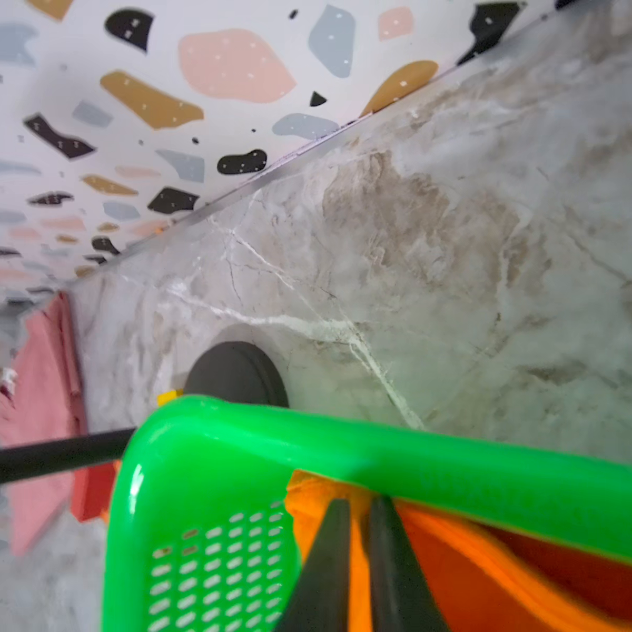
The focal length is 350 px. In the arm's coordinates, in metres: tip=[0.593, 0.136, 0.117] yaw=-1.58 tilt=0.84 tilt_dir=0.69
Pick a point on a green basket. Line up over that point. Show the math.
Green basket: pixel (202, 554)
Where the gripper would land: (475, 451)
Error right in the image: about -0.112 m
Error up in the image: about -0.048 m
Image right, in the arm's axes = (cos(yaw), sin(yaw)) = (cos(-1.58), sin(-1.58)) = (-0.009, -1.000)
Image up, in the arm's axes = (-sin(yaw), cos(yaw)) = (1.000, -0.009)
Move = error right * image right + error up * image up = -0.112 * (-0.009, -1.000) + (-0.048) * (1.000, -0.009) = (-0.047, 0.112) m
New position = tip + move = (0.593, 0.136) + (-0.047, 0.112) = (0.546, 0.248) m
Distance to move = sqrt((-0.047)^2 + 0.112^2) = 0.121 m
Already lined up (within 0.02 m)? 0.121 >= 0.02, so no
